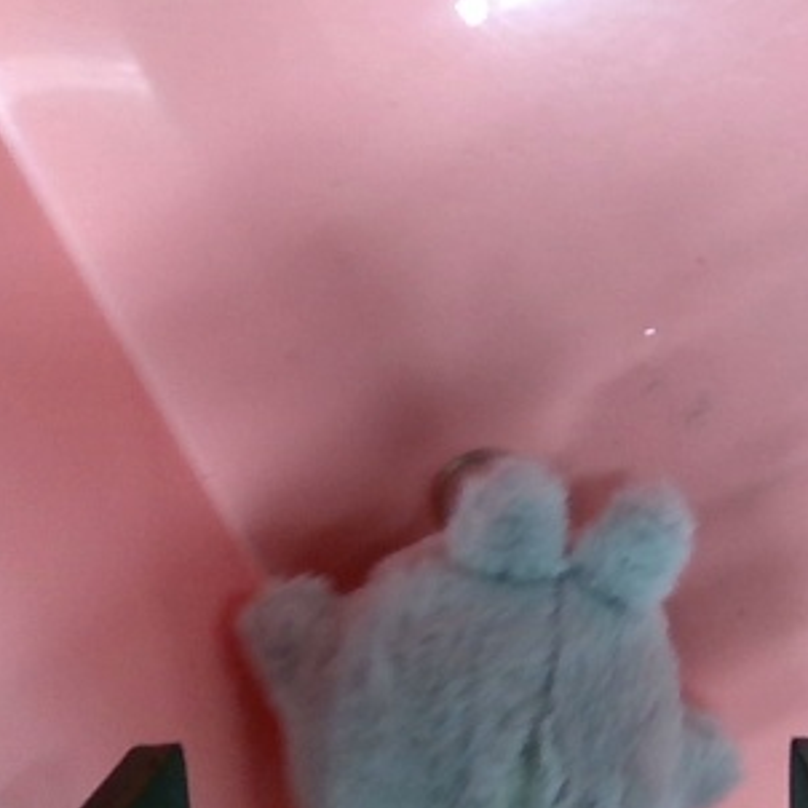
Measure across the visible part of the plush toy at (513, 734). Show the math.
Physical size ≈ 8.1 cm
Opposite edges: (300, 807), (675, 680)
Apparent size = √((675 − 300)² + (807 − 680)²) = 396 px
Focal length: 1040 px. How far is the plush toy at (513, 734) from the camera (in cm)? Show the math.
Depth = focal length × physical size / apparent size = 1040 × 8.1 / 396 = 21.3 cm
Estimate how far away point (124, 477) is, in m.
0.227
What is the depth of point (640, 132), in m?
0.222
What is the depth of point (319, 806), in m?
0.208
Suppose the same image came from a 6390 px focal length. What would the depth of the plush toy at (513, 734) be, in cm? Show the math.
Depth = focal length × physical size / apparent size = 6390 × 8.1 / 396 = 130.7 cm
